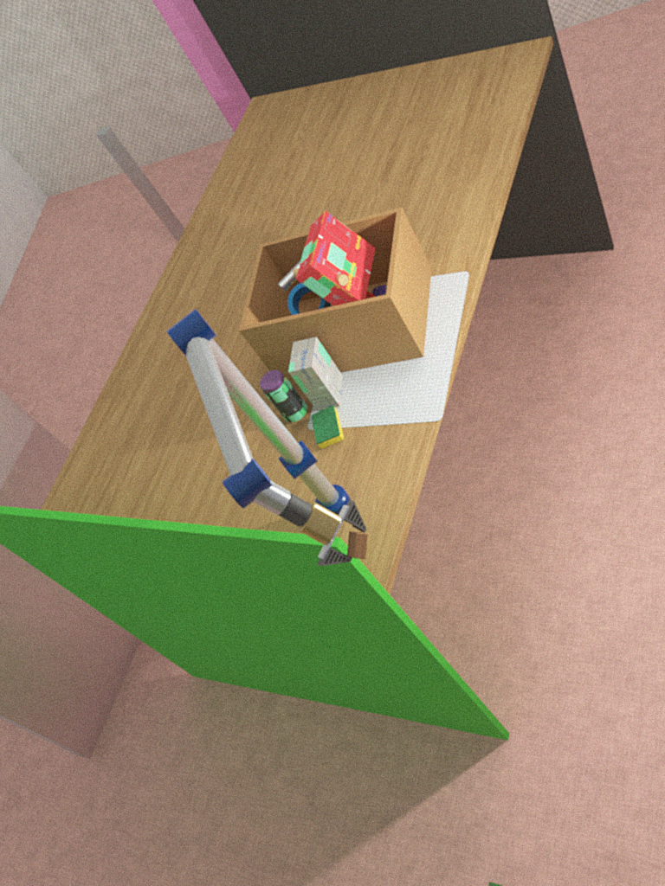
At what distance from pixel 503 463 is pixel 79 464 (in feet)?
4.562

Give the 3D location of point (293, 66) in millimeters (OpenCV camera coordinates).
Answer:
(-132, -1295, 3133)

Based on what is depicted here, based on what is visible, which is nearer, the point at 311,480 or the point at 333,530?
the point at 333,530

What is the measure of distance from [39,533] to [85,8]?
334.9cm

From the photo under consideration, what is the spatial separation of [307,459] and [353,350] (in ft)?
1.400

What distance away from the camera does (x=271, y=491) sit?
4.936ft

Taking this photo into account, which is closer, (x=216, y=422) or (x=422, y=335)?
(x=216, y=422)

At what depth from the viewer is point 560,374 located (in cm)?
319.0

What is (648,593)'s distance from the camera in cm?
261.7

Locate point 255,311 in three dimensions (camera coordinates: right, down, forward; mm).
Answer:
(-195, -332, 2294)

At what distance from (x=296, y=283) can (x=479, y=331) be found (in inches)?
46.48

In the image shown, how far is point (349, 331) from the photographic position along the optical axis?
85.87 inches

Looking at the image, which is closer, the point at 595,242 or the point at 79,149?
the point at 595,242

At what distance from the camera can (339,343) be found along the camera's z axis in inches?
87.52

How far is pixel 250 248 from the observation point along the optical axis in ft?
9.151

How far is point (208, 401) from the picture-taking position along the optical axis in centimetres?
152.5

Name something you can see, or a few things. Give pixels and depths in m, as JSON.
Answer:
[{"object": "sponge", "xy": [326, 426], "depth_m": 2.196}, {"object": "box", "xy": [316, 374], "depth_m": 2.155}]

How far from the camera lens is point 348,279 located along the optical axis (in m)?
2.142
